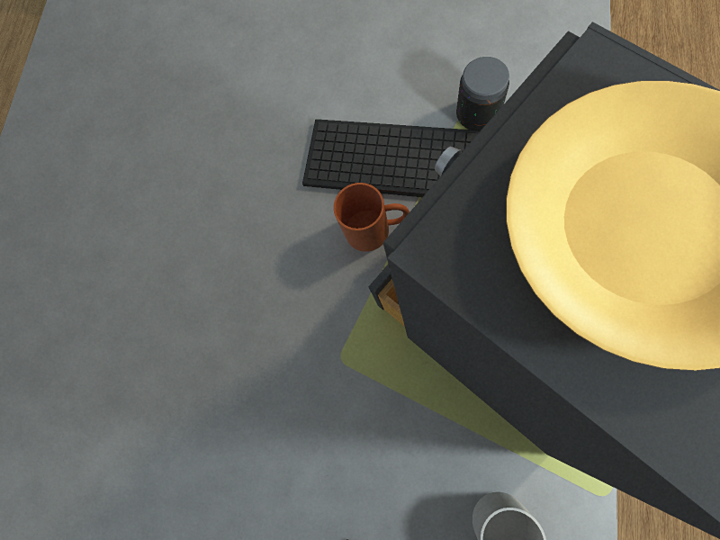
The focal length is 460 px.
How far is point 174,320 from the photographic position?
799 mm

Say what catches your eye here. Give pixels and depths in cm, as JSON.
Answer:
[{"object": "mug", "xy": [362, 213], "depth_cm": 80.1}, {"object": "jar", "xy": [481, 92], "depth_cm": 71.8}]

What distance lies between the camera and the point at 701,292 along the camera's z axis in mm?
272

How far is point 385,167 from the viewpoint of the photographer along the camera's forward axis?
802 millimetres

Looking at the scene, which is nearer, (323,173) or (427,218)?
(427,218)

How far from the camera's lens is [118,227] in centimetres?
86.1

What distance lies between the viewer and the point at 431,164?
0.793m

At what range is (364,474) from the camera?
696 millimetres

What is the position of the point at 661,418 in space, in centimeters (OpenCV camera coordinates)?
(17.0, 8.4, 26.1)

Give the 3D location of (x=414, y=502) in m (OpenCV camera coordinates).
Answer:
(0.080, 0.341, 0.678)

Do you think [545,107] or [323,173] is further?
[323,173]

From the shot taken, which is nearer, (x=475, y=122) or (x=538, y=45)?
(x=475, y=122)

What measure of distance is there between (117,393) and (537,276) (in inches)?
29.50

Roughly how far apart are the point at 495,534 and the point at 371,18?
91.8cm

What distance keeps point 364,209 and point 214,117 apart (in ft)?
1.184

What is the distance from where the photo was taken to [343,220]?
76.6 centimetres

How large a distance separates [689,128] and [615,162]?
0.047 metres

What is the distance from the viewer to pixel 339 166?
0.815 metres
